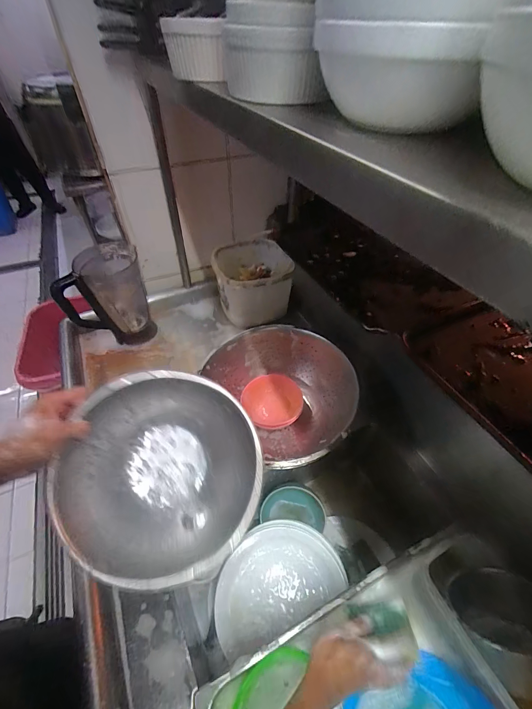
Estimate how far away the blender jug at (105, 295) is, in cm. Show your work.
Edges: (50, 293), (146, 293)
Real size ≈ 25.8 cm
Size in the image = 146 - 50 = 96 px
Focal length ≈ 310 px
Distance = focal length · real size / size in the image = 310 · 25.8 / 96 = 83.3 cm
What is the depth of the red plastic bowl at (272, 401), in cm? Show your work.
Edges: (240, 401), (304, 401)
Real size ≈ 14.8 cm
Size in the image = 304 - 240 = 64 px
Distance = focal length · real size / size in the image = 310 · 14.8 / 64 = 71.7 cm
